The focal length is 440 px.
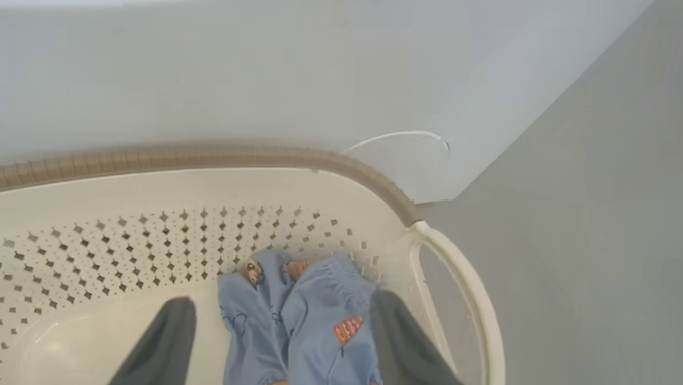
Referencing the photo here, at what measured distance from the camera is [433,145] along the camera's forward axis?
34.4 cm

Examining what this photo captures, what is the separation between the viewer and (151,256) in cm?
30.4

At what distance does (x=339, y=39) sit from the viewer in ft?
0.741

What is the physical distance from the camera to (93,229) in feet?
0.868

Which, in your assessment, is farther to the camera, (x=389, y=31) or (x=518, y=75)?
(x=518, y=75)

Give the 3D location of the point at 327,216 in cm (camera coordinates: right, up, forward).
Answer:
(-0.9, -1.7, 29.2)

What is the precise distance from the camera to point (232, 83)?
0.229 meters

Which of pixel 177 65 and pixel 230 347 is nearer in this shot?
pixel 177 65

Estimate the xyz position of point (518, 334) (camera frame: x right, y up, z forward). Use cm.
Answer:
(15.3, -12.4, 38.2)

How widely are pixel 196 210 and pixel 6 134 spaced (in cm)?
11.6

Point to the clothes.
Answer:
(306,380)

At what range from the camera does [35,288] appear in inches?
10.81

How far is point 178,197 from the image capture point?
27.0 centimetres

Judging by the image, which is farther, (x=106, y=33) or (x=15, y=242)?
(x=15, y=242)

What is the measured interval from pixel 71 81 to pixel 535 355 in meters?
0.394

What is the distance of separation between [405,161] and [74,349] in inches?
11.42

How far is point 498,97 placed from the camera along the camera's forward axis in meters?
0.315

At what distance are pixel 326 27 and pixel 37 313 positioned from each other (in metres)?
0.278
